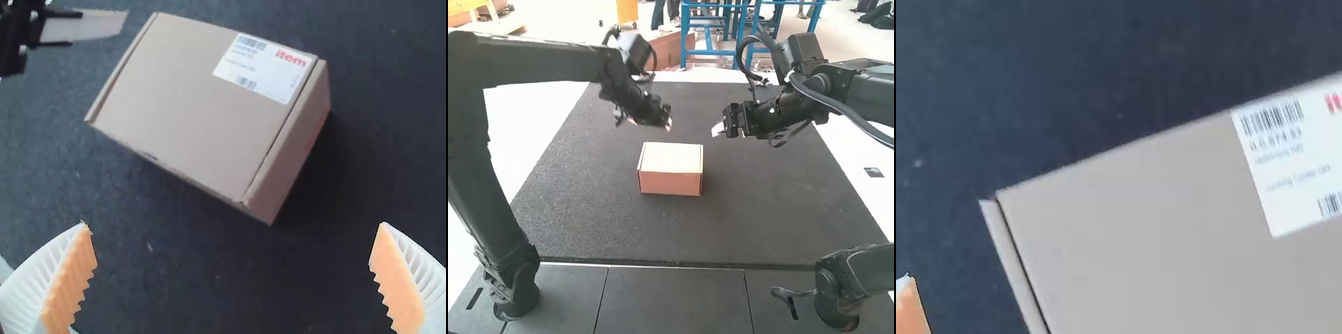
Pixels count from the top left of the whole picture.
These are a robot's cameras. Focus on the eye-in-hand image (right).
Next: depth of point (968, 88) minus depth of point (1250, 210). Round it. Say it as you would aloud.
four inches
Depth of the lid at (1323, 158) from the viewer? Round it. Say it as you would aloud.
eight inches
Judge whether point (952, 41) lies more than 9.4 inches away from the camera. Yes or no?
yes
Please compute the straight-line distance between the lid at (1323, 158) and point (1072, 146). Round it. Say it as you would aloud.
five inches
Find the distance between point (1072, 146) and the camera. Round it. Say it as you would aloud.
twelve inches
distance from camera to point (1036, 234)? Round it. Say it as you would aloud.
eight inches
